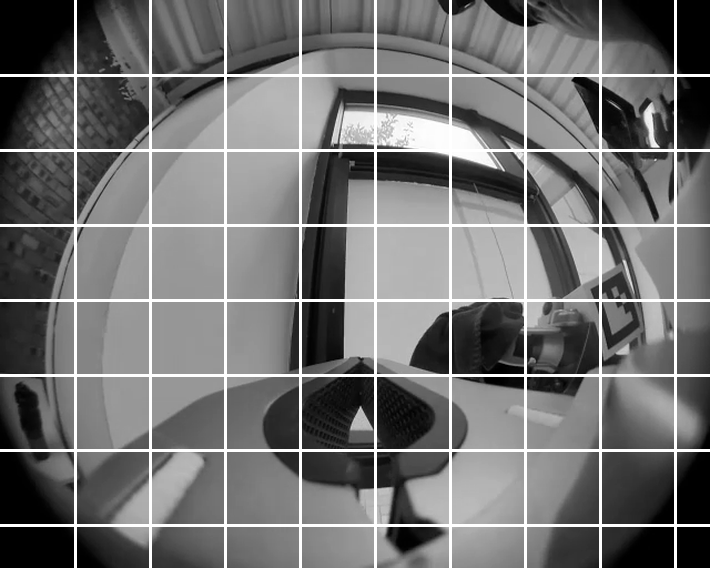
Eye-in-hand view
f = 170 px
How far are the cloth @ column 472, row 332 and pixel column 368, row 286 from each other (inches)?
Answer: ~12.3 inches.
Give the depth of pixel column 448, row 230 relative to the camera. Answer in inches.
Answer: ~18.9 inches.
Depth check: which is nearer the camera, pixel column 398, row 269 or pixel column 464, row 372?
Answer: Pixel column 464, row 372.
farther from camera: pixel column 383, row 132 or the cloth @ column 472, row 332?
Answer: Pixel column 383, row 132.
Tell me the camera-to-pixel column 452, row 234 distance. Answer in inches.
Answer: ~18.7 inches.
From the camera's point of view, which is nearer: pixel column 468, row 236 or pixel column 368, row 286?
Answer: Pixel column 368, row 286.
